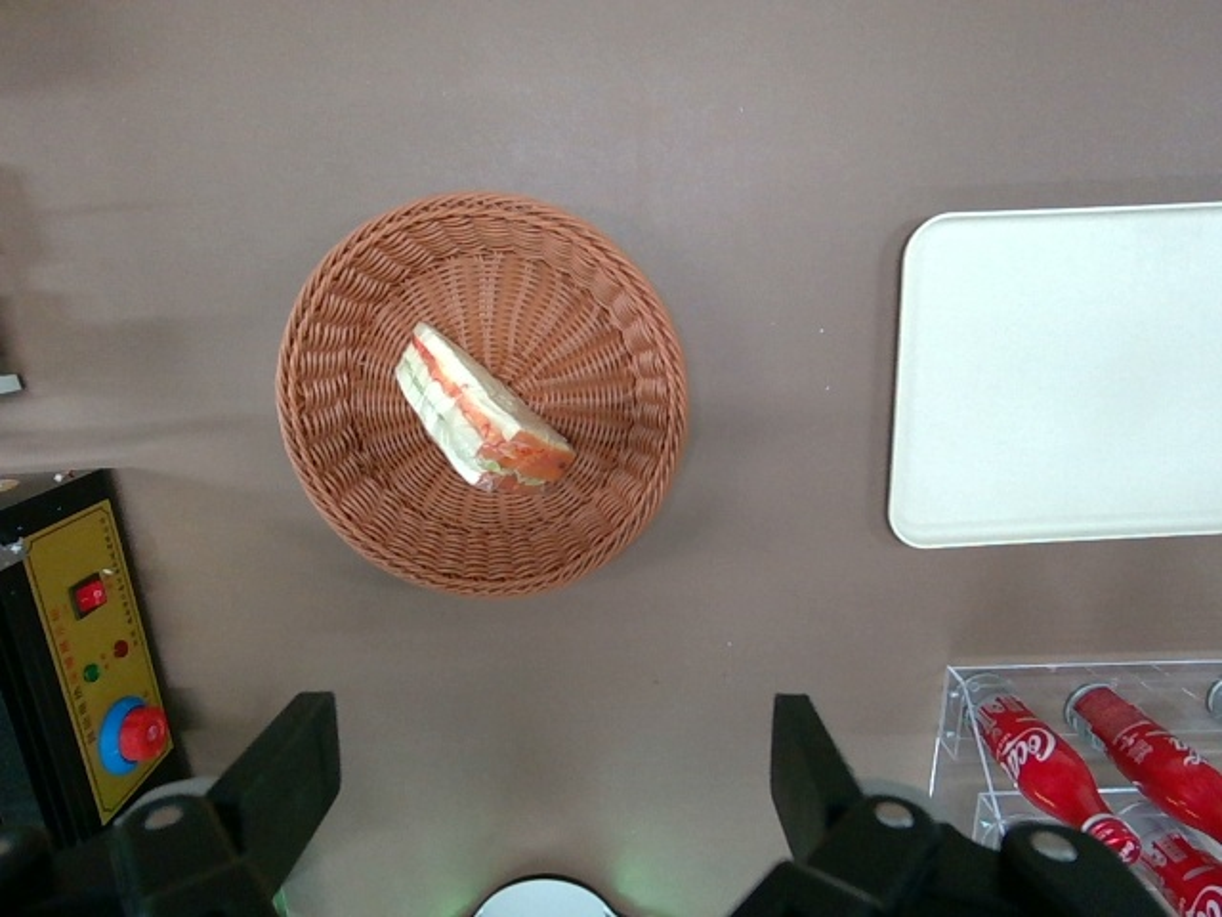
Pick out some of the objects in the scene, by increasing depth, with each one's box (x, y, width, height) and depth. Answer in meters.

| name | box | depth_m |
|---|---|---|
| wrapped sandwich | [395, 323, 180, 170] | 0.471 |
| black yellow control box | [0, 470, 187, 376] | 0.537 |
| red cola bottle | [964, 672, 176, 192] | 0.545 |
| brown wicker basket | [277, 193, 410, 403] | 0.549 |
| red cola bottle | [1065, 684, 157, 157] | 0.562 |
| white rectangular tray | [890, 204, 332, 344] | 0.583 |
| white round object | [116, 776, 102, 47] | 0.646 |
| clear plastic bin | [930, 661, 292, 187] | 0.684 |

